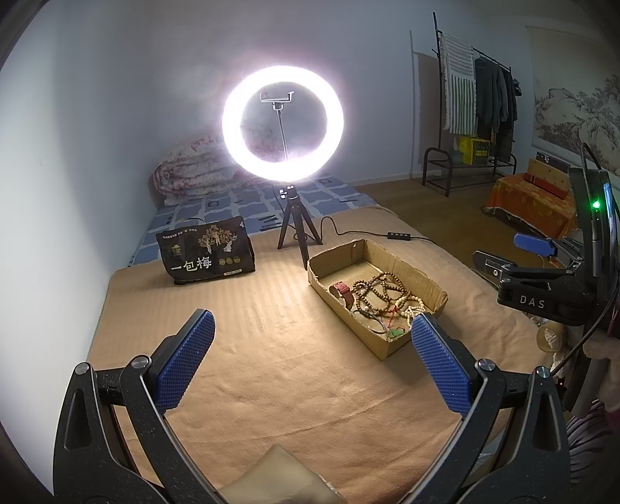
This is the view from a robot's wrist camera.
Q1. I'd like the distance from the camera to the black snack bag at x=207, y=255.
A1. Maybe 552 millimetres.

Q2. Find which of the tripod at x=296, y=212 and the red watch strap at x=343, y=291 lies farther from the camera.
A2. The tripod is more distant.

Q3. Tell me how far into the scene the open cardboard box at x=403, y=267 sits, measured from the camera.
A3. 482 millimetres.

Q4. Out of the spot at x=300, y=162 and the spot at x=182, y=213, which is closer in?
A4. Pretty sure it's the spot at x=300, y=162.

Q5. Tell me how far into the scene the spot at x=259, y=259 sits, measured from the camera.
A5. Around 639 millimetres.

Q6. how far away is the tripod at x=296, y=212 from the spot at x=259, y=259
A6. Somewhere around 171 millimetres.

